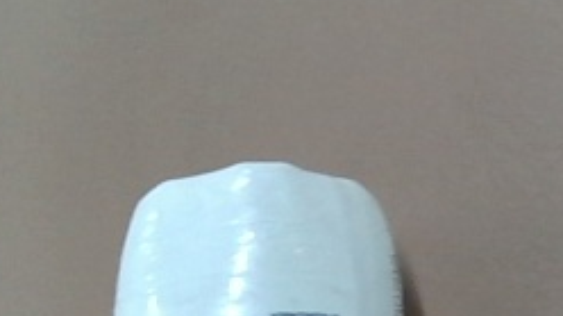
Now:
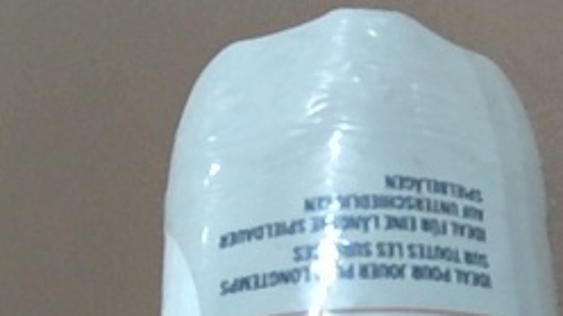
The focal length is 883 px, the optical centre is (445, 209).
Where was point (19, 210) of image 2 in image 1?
[29, 250]
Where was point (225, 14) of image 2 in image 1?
[174, 76]
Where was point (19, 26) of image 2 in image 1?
[16, 85]
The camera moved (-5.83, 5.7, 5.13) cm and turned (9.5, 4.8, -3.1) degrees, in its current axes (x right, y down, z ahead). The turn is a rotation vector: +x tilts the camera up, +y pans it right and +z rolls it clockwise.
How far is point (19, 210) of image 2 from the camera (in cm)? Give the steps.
In image 1: (29, 250)
Lens distortion: small
Corrected for the turn = (29, 250) rotated by (-9.5, -4.8, 3.1) degrees = (-81, 378)
Parallax in y = 378 - 210 = 168 px
Pixels from centre = 378 - 209 = 169 px
Depth = (focal length · move down - pixels from centre · move ahead) / parallax = (883 · 5.7 - 169 · 5.13) / 168 = (5033.1 - 866.97) / 168 = 4166.13 / 168 = 24.8 cm
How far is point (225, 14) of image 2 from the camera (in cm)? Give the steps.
In image 1: (174, 76)
Lens distortion: small
Corrected for the turn = (174, 76) rotated by (-9.5, -4.8, 3.1) degrees = (98, 205)
Parallax in y = 205 - 14 = 191 px
Pixels from centre = 205 - 209 = -4 px
Depth = (focal length · move down - pixels from centre · move ahead) / parallax = (883 · 5.7 - (-4) · 5.13) / 191 = (5033.1 - (-20.52)) / 191 = 5053.62 / 191 = 26.5 cm
